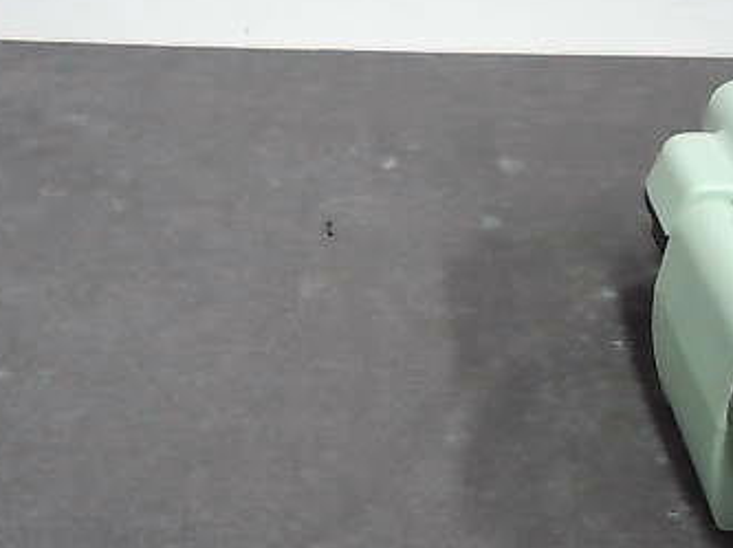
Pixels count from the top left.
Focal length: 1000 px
Distance of the point at (324, 207) from the lens, in centimetres? Answer in JSON. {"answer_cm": 48.6}
How distant is the point at (73, 513) from the point at (324, 207), in centimetres? Answer in JSON. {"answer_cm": 22.7}
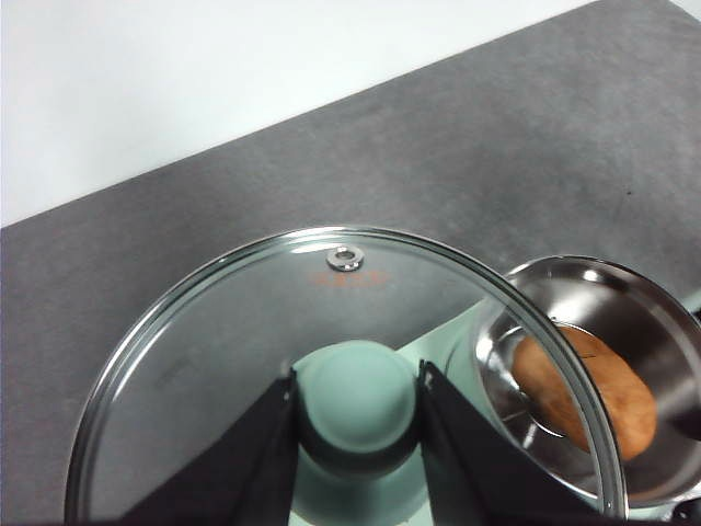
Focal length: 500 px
Distance of the point at (30, 397) from the lens, in centimetres? Answer in JSON. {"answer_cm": 40.2}
How distant is the point at (44, 229) from the point at (427, 266), in centimetres? Answer in JSON. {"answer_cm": 44.8}
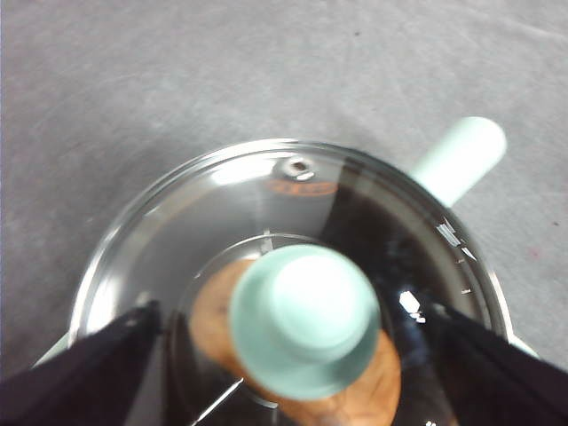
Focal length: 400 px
Distance of the point at (143, 325) from the lens, in centimetres? Answer in JSON. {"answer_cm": 11.0}
How distant is the point at (143, 325) from the point at (503, 404), in centimetres? Answer in JSON. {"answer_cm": 8.8}
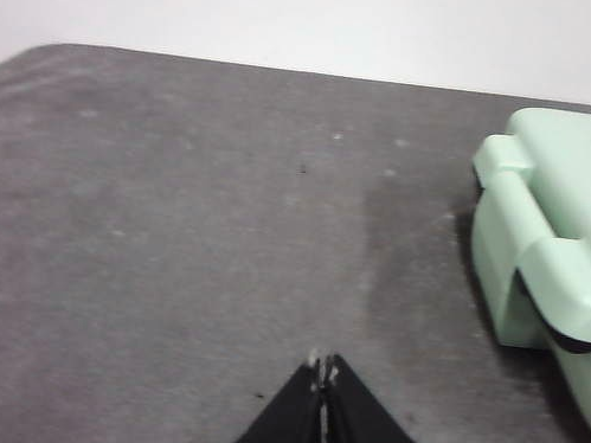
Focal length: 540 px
Distance of the point at (23, 374) from the lens, in centimetres? Answer in JSON. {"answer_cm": 26.1}
How distant is the point at (23, 374) from the point at (270, 166), in centimetres? Answer in JSON. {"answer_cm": 26.0}
